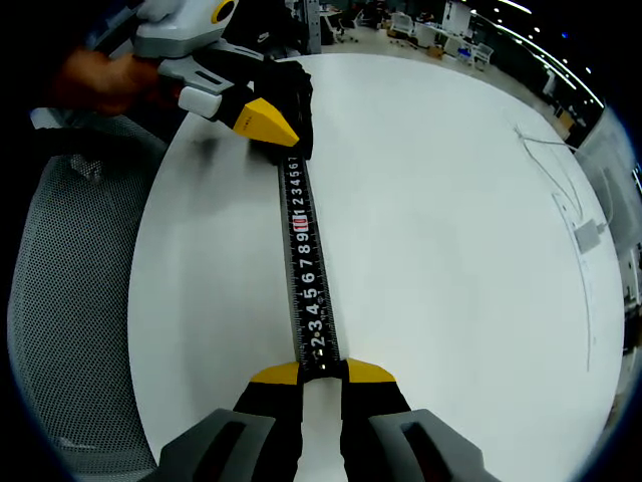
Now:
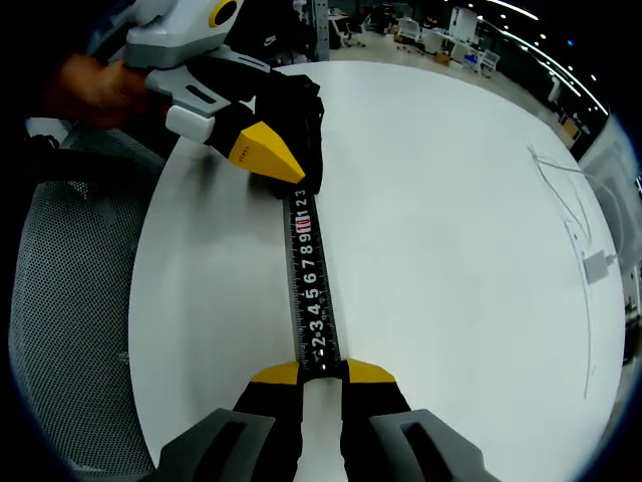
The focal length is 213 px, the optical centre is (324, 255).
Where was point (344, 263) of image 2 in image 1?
[333, 218]
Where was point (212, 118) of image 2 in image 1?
[219, 96]
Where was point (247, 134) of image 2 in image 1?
[250, 106]
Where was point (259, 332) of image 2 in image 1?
[253, 282]
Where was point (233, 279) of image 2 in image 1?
[230, 236]
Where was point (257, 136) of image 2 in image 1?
[258, 108]
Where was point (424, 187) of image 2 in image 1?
[408, 157]
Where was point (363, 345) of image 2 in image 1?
[353, 292]
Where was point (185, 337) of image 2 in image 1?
[181, 295]
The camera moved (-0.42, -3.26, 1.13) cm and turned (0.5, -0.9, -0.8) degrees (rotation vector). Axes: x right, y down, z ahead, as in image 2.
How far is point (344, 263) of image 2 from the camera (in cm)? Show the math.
Match in image 1: (333, 218)
Lens distortion: small
Corrected for the turn = (333, 218) rotated by (-0.5, 0.9, 0.8) degrees = (337, 220)
Shift in y = 220 - 263 = -43 px
Pixels from centre = 220 - 255 = -35 px
Depth = (focal length × move down - pixels from centre × move ahead) / shift = (213 × (-3.26) - (-35) × 1.13) / (-43) = (-694.38 - (-39.55)) / (-43) = -654.83 / (-43) = 15.2 cm
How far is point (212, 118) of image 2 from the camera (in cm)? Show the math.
Match in image 1: (219, 96)
Lens distortion: too large to triangulate
Depth ≈ 9.7 cm
